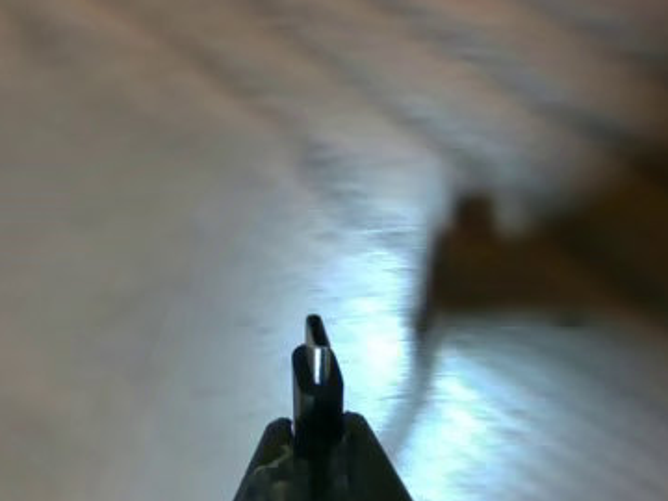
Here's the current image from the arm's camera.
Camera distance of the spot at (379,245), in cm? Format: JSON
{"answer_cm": 11.0}

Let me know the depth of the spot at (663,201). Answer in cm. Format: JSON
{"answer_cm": 8.7}

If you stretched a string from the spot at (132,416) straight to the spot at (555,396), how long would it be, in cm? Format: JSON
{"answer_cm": 11.0}

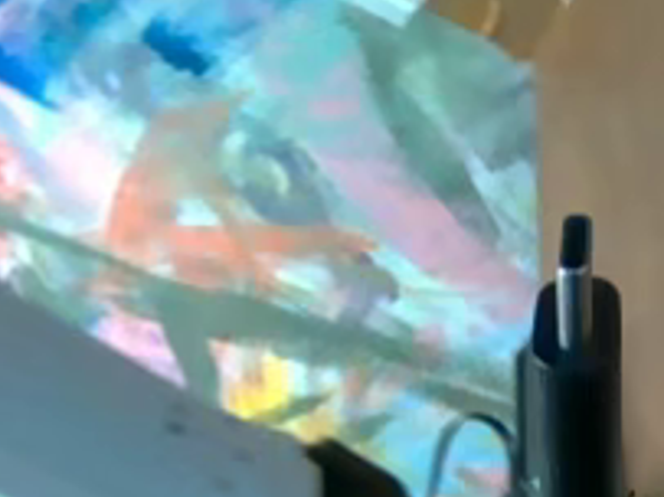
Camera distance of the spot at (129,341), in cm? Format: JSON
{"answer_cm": 129.8}

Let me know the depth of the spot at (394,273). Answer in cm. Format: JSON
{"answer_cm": 115.8}

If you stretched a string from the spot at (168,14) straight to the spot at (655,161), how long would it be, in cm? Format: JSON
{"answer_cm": 51.5}

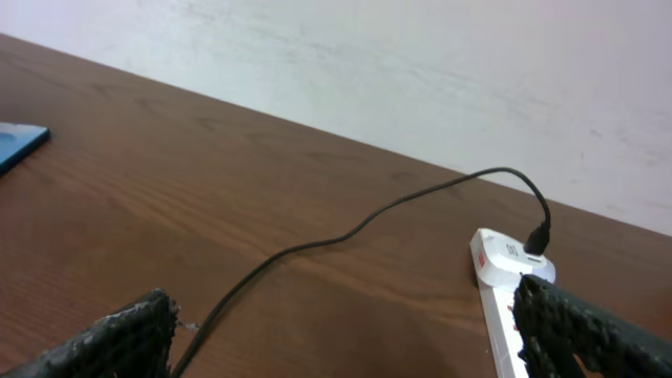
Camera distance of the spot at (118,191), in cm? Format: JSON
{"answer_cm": 37.2}

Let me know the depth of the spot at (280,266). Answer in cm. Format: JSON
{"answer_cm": 33.3}

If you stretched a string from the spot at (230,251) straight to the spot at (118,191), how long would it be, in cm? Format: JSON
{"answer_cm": 15.2}

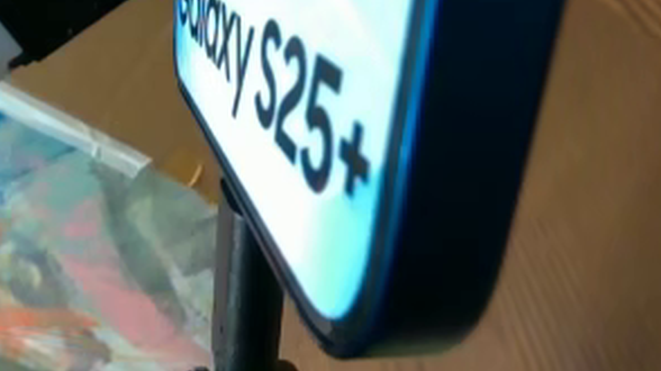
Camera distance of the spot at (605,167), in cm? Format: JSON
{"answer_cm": 46.9}

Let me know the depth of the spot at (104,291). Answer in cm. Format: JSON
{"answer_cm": 99.4}

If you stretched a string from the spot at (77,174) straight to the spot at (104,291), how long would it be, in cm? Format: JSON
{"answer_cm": 20.0}

